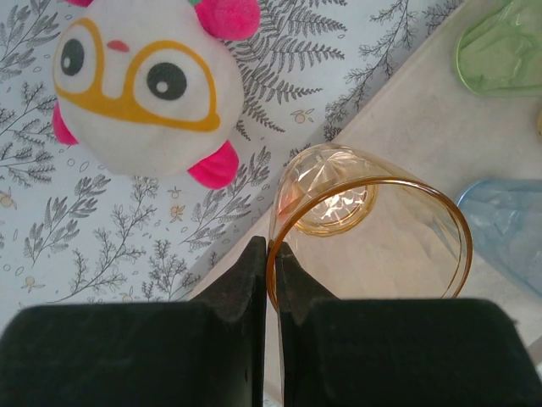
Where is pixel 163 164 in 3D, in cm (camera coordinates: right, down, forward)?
(-6.5, -2.5, 20.7)

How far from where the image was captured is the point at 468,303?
3.4 cm

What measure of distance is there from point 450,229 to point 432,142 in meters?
0.136

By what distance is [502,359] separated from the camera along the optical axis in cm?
3.0

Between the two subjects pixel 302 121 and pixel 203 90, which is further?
pixel 302 121

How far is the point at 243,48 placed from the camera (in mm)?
253

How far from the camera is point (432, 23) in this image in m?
0.246

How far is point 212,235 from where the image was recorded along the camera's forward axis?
0.285 m

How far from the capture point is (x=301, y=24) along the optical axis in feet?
0.814

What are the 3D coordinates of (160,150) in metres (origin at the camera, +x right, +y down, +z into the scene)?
(-0.064, -0.032, 0.199)

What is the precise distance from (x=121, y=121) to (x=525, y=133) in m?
0.294

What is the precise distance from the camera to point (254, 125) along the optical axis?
0.265 m

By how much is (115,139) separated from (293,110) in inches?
5.29

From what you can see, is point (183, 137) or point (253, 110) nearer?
point (183, 137)

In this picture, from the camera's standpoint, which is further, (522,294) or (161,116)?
(522,294)

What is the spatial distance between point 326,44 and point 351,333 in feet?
0.849

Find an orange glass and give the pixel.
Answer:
(373, 237)

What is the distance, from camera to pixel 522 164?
263mm
